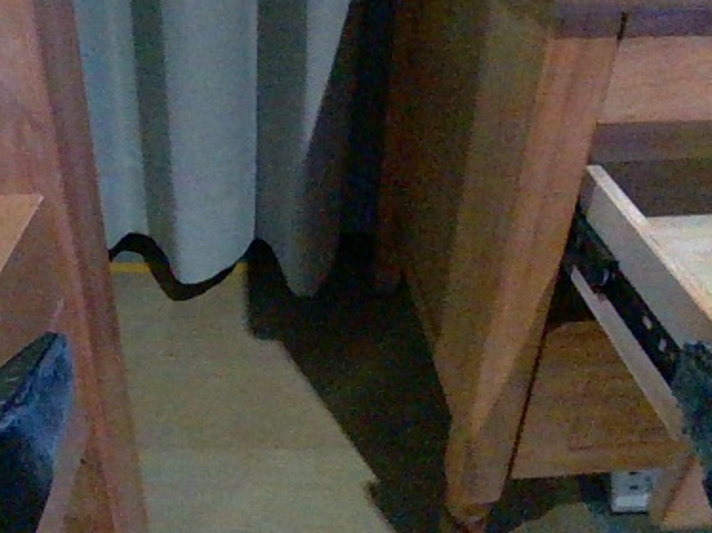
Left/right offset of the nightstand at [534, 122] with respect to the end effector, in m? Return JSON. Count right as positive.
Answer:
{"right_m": 0.113}
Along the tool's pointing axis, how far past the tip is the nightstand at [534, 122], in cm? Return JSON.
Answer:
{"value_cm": 28.7}
